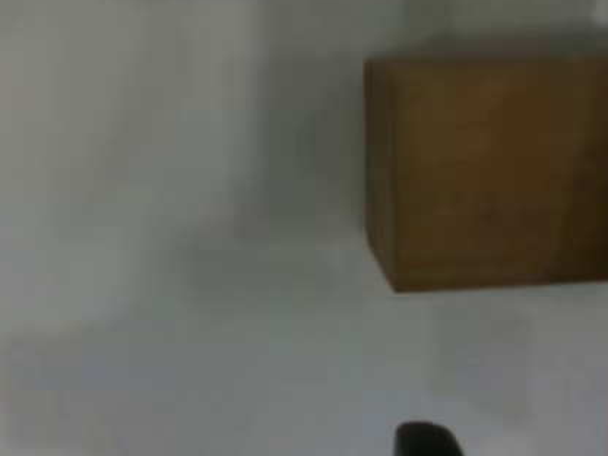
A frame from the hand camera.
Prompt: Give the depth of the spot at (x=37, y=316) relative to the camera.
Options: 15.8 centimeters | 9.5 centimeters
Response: 15.8 centimeters

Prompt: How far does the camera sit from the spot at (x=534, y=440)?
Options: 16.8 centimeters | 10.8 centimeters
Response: 16.8 centimeters

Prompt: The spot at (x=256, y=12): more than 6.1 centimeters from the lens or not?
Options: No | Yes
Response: Yes

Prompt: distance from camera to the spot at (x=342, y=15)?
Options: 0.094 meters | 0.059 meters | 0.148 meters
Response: 0.148 meters

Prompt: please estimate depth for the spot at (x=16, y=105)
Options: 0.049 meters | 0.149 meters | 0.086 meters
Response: 0.149 meters

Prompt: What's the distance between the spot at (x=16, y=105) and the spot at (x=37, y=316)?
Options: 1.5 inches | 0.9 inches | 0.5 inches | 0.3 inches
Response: 1.5 inches

